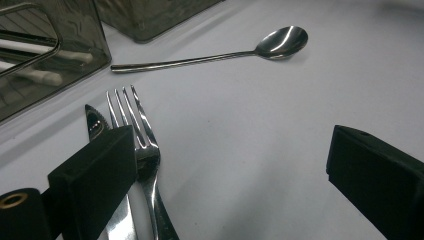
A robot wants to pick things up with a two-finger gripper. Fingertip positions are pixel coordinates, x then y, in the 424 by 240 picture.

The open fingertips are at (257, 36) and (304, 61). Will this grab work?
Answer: Yes

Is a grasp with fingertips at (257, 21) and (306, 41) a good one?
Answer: No

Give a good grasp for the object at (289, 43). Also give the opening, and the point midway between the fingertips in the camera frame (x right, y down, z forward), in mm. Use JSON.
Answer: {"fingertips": [[263, 33], [305, 61]], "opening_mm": 56, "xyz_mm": [73, -75, 221]}

